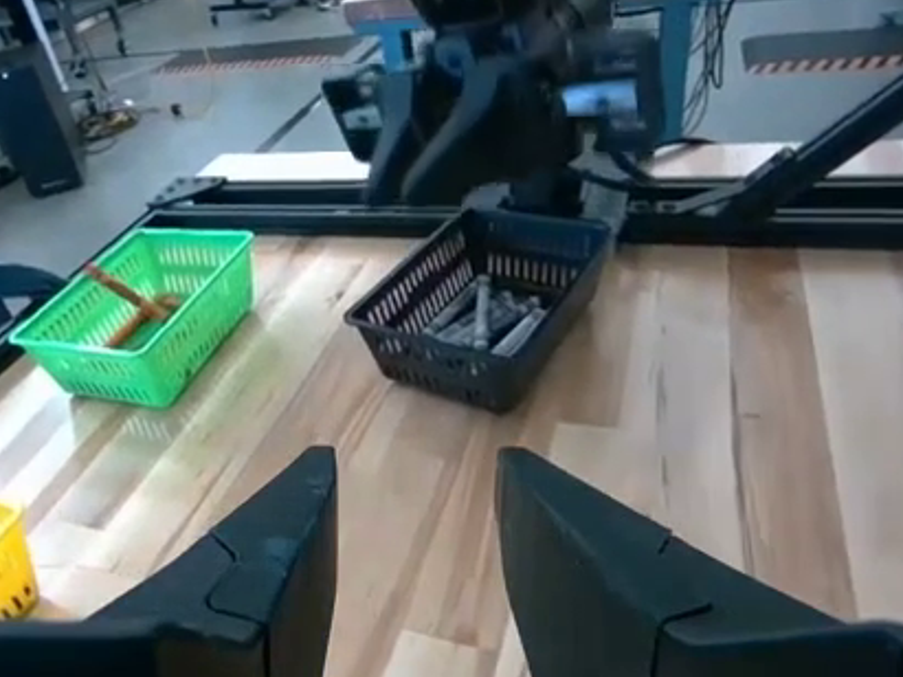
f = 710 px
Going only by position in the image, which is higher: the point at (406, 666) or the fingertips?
the fingertips
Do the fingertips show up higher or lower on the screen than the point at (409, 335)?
lower
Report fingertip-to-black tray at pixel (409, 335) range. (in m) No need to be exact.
0.29
